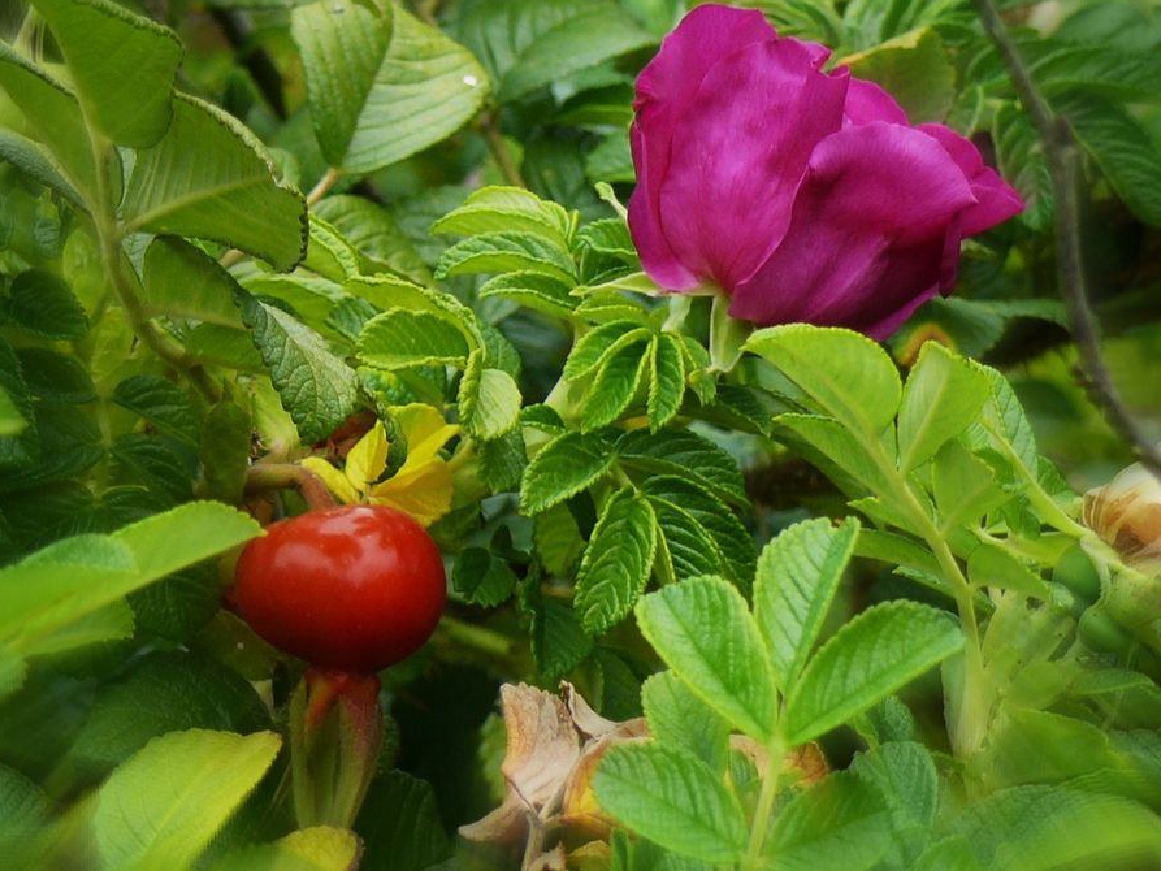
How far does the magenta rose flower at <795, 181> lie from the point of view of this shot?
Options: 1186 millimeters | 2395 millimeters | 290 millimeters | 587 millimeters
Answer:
290 millimeters
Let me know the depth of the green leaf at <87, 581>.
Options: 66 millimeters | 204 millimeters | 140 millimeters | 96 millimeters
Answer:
204 millimeters
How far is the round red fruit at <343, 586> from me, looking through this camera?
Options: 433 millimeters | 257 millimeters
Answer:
257 millimeters
